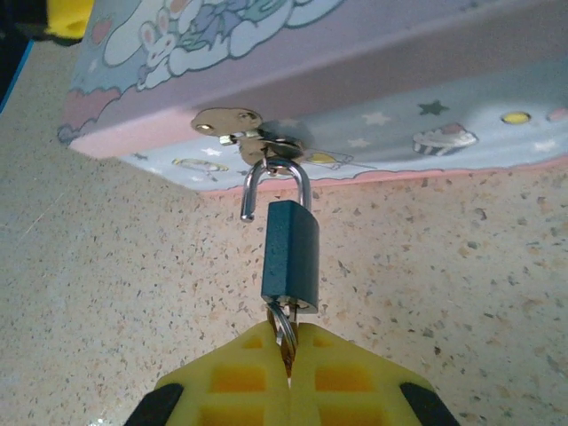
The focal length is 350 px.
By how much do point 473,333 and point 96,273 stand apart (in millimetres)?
226

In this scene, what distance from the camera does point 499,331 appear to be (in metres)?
0.101

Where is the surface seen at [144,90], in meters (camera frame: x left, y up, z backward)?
(0.042, 0.038, -0.103)

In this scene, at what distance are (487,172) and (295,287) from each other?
0.078 m

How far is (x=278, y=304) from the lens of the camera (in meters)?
0.087

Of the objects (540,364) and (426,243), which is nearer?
(540,364)

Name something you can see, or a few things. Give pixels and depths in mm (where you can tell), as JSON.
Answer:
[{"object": "hasp", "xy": [232, 124], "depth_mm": 95}, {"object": "pale tin box", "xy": [355, 79]}, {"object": "key", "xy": [286, 330], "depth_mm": 83}, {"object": "dark teal padlock", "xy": [289, 256], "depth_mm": 85}]

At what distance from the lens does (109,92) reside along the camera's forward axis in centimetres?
11.7

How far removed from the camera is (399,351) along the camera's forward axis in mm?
115

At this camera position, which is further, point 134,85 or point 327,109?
point 134,85

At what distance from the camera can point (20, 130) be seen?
0.411 metres

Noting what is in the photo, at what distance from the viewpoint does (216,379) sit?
0.228 feet

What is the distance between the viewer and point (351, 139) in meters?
0.101

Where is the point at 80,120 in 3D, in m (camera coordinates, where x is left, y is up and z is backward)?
(0.074, 0.035, -0.125)

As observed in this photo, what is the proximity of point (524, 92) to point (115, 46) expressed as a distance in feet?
0.417

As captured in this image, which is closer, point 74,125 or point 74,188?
point 74,125

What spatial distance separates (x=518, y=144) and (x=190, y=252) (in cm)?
15.2

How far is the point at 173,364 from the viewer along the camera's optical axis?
0.563 feet
